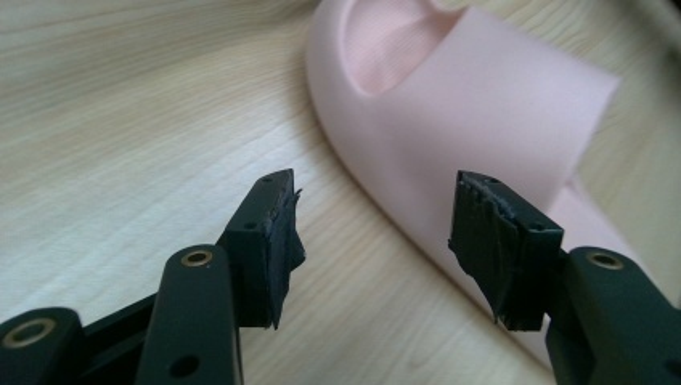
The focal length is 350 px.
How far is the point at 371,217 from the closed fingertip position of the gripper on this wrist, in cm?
6.1

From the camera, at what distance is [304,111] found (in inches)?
7.06

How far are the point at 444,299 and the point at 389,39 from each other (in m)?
0.14

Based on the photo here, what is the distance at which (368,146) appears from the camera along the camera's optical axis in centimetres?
15.6

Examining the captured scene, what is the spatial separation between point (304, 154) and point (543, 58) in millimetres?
112

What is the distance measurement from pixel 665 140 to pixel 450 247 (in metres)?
0.33

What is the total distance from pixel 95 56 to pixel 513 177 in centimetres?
18.1

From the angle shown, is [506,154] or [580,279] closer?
[580,279]

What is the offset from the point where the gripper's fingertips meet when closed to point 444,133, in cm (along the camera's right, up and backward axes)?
(3.2, 3.0, -2.9)

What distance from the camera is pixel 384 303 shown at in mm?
160

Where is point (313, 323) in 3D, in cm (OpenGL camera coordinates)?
(-1.0, -5.5, -14.6)

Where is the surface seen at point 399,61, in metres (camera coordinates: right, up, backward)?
(0.033, 0.071, -0.190)

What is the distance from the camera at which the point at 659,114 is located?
1.056ft

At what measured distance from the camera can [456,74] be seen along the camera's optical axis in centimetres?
14.5

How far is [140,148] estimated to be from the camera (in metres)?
0.14

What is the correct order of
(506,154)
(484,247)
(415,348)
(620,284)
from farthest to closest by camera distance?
(415,348) > (506,154) > (484,247) > (620,284)

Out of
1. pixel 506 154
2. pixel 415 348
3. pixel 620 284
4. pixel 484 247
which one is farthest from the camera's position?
pixel 415 348

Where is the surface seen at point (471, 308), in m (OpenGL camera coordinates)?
(0.067, -0.060, -0.176)

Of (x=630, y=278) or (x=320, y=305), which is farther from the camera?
(x=320, y=305)

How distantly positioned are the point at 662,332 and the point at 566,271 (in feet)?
0.06

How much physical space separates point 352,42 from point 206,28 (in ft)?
0.24

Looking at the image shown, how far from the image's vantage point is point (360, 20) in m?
0.17

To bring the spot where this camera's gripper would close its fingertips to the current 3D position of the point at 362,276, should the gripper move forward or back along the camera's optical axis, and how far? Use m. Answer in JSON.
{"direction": "forward", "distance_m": 0.048}

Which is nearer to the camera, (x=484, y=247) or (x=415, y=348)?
(x=484, y=247)

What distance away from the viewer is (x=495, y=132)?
136mm

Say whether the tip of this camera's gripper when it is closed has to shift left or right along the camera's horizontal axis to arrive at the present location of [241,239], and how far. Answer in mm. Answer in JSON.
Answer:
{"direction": "left", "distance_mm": 32}

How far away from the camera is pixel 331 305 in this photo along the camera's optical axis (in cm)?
15.1
